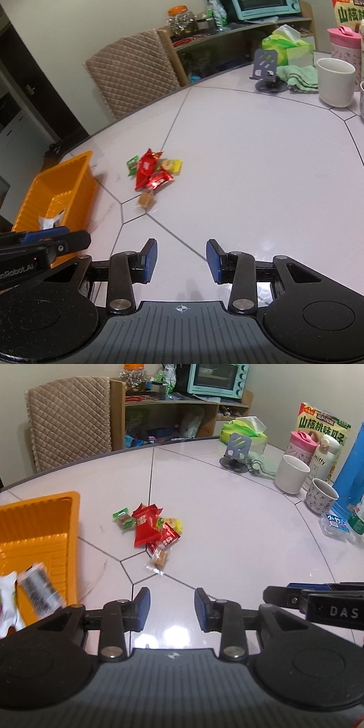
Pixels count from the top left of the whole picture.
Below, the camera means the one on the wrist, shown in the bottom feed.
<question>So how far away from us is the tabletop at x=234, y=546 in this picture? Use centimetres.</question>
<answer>35.8 centimetres</answer>
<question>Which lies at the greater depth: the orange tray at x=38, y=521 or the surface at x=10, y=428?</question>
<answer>the surface at x=10, y=428</answer>
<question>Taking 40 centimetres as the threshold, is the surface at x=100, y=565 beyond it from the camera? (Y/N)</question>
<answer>N</answer>
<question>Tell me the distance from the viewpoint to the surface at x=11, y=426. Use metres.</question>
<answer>0.742 metres</answer>
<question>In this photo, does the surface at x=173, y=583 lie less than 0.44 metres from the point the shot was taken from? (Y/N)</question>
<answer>Y</answer>
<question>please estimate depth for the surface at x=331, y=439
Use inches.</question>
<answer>16.1 inches</answer>
